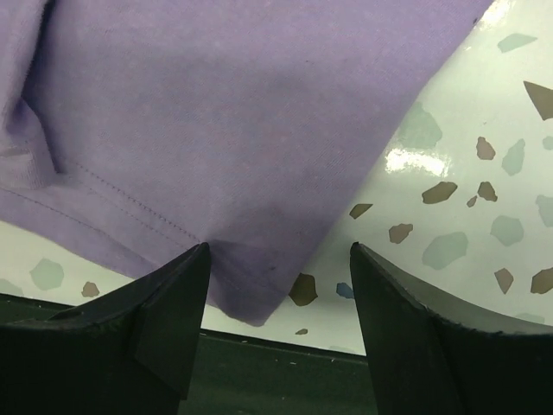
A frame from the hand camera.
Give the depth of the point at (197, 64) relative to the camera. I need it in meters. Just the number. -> 0.123
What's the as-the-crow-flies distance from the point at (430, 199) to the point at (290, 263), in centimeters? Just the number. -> 6.6
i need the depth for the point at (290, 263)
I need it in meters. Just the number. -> 0.155
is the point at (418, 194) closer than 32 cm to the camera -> Yes.
